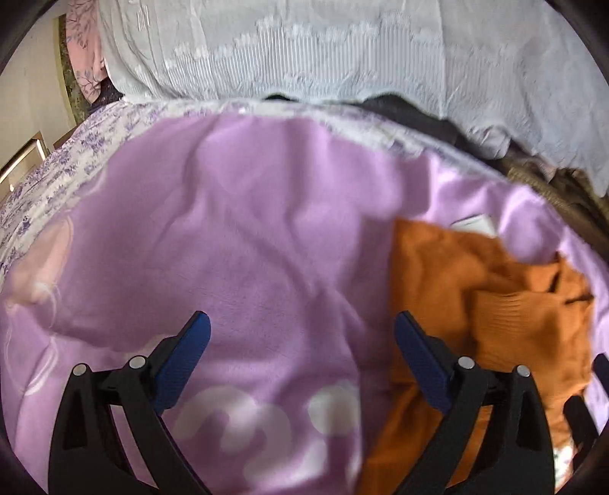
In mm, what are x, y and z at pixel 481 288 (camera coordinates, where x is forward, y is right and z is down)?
(144, 143, 31)

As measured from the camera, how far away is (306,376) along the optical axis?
116mm

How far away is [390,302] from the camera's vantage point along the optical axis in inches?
5.68

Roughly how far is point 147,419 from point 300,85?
1.610ft

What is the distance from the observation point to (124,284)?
137 millimetres

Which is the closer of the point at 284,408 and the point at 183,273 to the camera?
the point at 284,408

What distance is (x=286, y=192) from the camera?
19.5 cm

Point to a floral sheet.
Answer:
[76,152]

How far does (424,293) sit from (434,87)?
388 millimetres

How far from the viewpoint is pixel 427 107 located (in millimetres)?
327

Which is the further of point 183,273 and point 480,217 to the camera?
point 480,217

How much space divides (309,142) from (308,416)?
0.236m

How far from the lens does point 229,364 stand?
113mm

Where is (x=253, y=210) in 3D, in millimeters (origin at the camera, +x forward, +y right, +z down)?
(184, -38, -32)

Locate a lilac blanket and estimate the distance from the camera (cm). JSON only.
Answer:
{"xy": [247, 236], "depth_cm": 17.0}

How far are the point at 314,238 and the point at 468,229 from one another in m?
0.149

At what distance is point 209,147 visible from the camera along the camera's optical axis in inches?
8.99

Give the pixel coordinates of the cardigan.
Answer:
[495, 305]

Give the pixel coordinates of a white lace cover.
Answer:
(343, 50)

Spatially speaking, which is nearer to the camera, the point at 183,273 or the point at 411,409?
the point at 411,409

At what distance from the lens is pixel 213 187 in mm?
199
